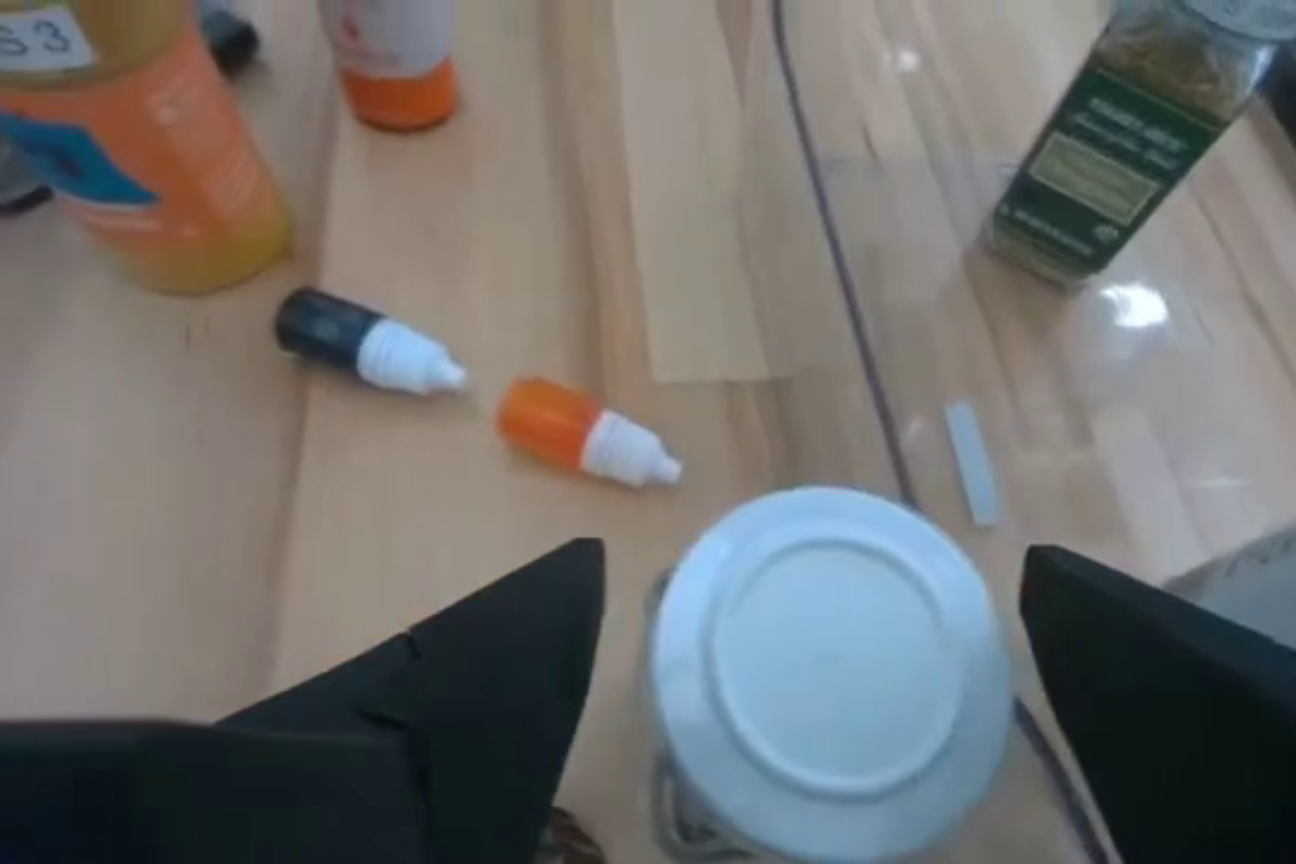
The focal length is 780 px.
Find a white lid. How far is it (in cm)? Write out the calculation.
Position in the image: (824, 630)
Edges: (646, 674), (1009, 674)
Size in pixels = 1009 − 646 = 363 px
Physical size ≈ 4.5 cm
Depth = focal length × physical size / size in pixels = 780 × 4.5 / 363 = 9.7 cm
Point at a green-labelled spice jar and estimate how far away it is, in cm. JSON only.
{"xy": [1124, 133], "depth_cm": 21.6}
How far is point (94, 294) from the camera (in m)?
0.212
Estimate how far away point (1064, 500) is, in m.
0.235
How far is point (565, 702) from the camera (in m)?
0.090
